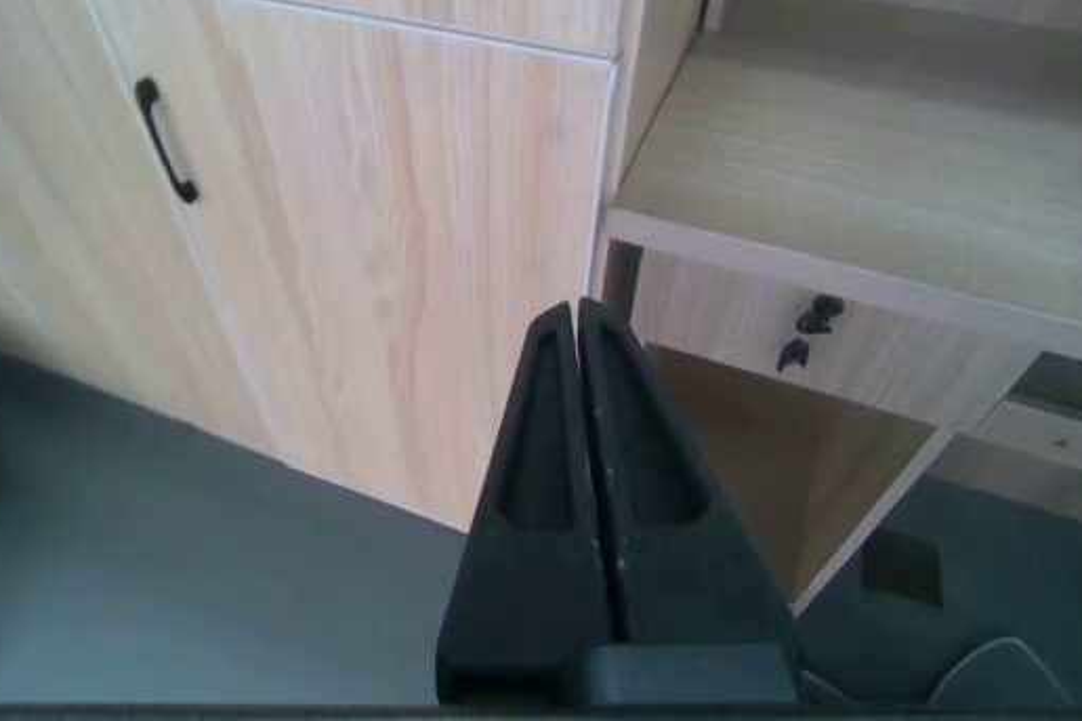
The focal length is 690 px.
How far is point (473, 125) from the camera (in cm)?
51.1
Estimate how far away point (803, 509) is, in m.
0.88
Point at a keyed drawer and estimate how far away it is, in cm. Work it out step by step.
Pixel: (919, 366)
Edge pixels: (637, 287), (1005, 391)
Apparent size = sqrt((1005 - 637)^2 + (391 - 287)^2) = 382 px
True size ≈ 28.3 cm
Distance = focal length * true size / apparent size = 690 * 28.3 / 382 = 51.1 cm
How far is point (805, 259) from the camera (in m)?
0.49
